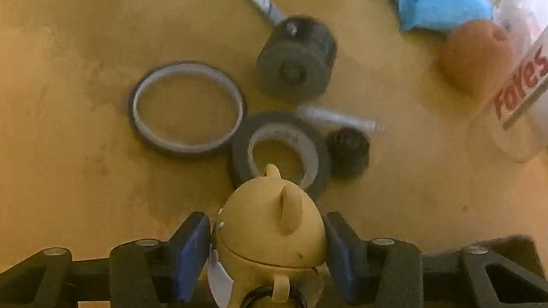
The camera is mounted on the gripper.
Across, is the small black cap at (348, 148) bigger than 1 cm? yes
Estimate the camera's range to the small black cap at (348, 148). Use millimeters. 308
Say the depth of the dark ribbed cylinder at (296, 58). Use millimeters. 312
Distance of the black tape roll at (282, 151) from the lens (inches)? 12.5
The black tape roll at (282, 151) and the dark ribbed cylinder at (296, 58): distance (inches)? 2.8
